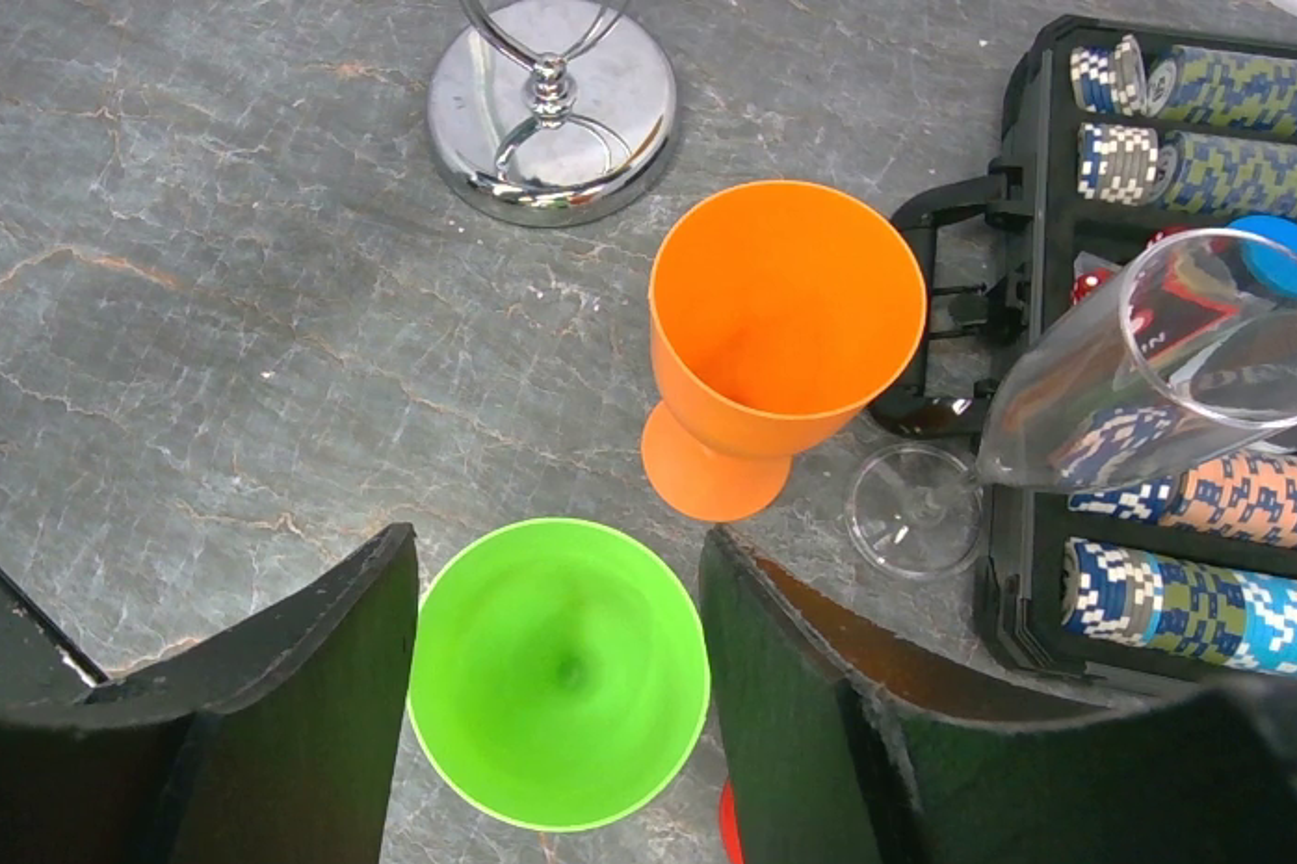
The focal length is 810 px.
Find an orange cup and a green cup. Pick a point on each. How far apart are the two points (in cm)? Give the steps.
Orange cup: pixel (786, 292), depth ≈ 30.7 cm
Green cup: pixel (556, 705), depth ≈ 30.4 cm
Difference across the image ≈ 18.0 cm
Depth difference = 30.7 - 30.4 = 0.3 cm
Total distance = sqrt(difference across the image^2 + depth difference^2) = sqrt(18.0^2 + 0.3^2) = 18.0 cm
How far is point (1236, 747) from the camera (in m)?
0.035
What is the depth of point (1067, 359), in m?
0.220
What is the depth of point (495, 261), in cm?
44.1
